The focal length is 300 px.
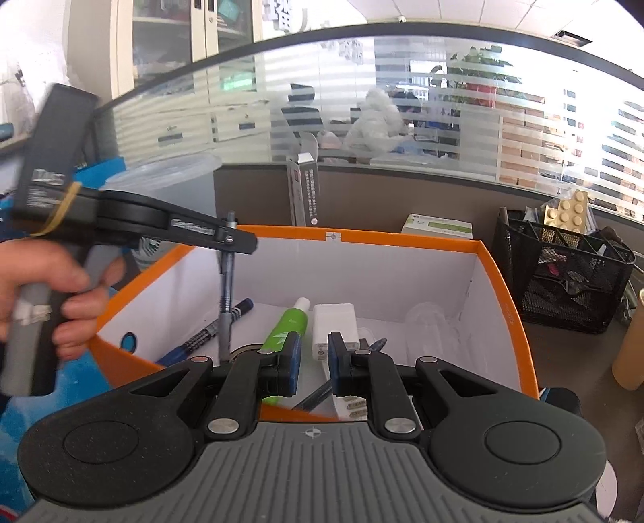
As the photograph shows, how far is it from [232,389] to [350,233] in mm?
226

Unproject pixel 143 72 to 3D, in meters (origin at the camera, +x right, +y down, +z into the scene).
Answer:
(-0.538, -0.628, 0.704)

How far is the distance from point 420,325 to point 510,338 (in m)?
0.129

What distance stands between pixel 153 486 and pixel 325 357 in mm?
215

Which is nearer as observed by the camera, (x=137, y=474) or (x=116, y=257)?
(x=137, y=474)

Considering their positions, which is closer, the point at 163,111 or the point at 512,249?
the point at 512,249

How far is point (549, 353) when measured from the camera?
0.798 feet

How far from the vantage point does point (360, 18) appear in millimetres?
3199

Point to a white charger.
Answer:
[334,324]

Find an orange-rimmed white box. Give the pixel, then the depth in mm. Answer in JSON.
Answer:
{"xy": [403, 237], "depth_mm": 266}

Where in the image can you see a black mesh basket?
(564,278)

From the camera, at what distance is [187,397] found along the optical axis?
0.066 m

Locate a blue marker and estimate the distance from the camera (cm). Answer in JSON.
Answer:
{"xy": [209, 330], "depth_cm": 30.1}

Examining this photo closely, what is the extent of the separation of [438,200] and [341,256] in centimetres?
19.4

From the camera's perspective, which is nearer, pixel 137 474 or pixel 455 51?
pixel 137 474

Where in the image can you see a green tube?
(288, 326)

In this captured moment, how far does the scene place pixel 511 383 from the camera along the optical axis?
13.4 centimetres

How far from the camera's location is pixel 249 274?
0.340 meters

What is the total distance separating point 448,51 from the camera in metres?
0.287

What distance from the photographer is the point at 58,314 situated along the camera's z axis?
13.1 centimetres

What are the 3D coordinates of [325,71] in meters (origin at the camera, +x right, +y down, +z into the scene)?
(0.022, -0.288, 0.375)

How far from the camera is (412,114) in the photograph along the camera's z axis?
35.4cm

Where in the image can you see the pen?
(224, 290)
